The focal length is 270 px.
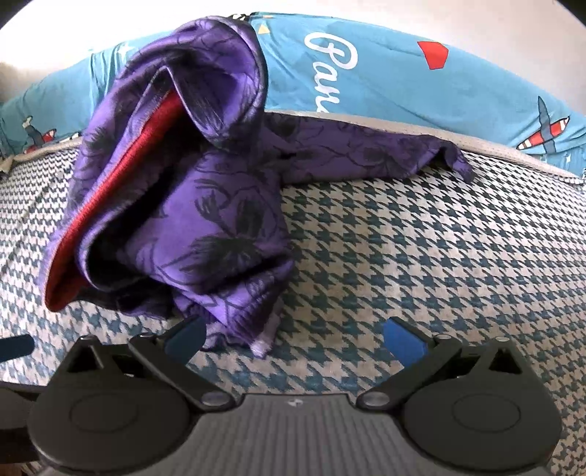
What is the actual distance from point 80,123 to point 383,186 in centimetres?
57.3

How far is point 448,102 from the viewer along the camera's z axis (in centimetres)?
35.7

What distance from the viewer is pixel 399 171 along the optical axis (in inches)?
11.57

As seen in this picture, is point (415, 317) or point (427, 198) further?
point (427, 198)

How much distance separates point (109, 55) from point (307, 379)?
0.584 meters

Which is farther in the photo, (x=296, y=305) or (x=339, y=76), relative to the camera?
(x=339, y=76)

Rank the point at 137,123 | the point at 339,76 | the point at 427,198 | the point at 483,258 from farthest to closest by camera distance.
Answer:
1. the point at 339,76
2. the point at 427,198
3. the point at 483,258
4. the point at 137,123

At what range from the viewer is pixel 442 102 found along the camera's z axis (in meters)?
0.358

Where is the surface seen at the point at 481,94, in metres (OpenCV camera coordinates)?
(0.328, -0.280, 0.337)

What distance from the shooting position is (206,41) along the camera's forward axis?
0.139m

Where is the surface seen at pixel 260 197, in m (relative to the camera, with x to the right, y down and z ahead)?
(-0.025, -0.041, 0.199)

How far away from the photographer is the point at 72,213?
0.147 m

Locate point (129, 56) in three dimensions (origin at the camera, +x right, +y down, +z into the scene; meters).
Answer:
(-0.291, -0.346, 0.320)

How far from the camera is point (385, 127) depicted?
372 mm

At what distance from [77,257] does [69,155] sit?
40.8 cm

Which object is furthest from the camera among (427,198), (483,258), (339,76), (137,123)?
(339,76)

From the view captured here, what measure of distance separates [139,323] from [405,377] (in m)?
0.205

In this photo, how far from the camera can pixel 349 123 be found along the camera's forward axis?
345mm

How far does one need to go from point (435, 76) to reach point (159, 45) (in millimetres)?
405

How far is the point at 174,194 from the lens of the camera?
0.175 meters

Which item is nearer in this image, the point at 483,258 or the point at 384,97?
the point at 483,258

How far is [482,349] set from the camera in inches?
2.85

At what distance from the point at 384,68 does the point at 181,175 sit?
1.161 ft
